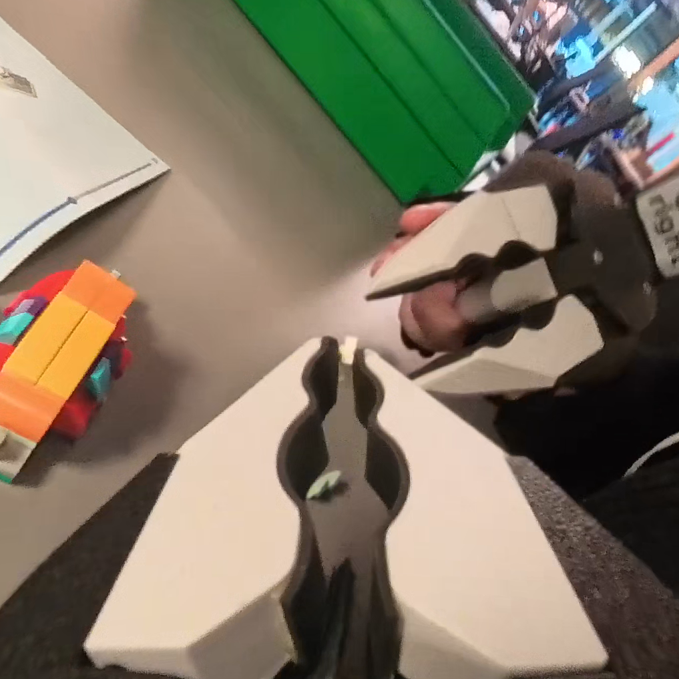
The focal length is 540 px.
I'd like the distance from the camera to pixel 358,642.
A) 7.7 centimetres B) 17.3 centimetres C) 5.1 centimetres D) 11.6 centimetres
B) 17.3 centimetres
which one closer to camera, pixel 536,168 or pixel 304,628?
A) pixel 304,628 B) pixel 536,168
A) pixel 304,628
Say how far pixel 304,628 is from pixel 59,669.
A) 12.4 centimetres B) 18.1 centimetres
A) 12.4 centimetres
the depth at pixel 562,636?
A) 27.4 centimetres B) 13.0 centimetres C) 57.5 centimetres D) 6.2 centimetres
D) 6.2 centimetres
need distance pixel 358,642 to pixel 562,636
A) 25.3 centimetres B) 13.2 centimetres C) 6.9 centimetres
B) 13.2 centimetres
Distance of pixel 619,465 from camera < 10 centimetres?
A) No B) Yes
A) No
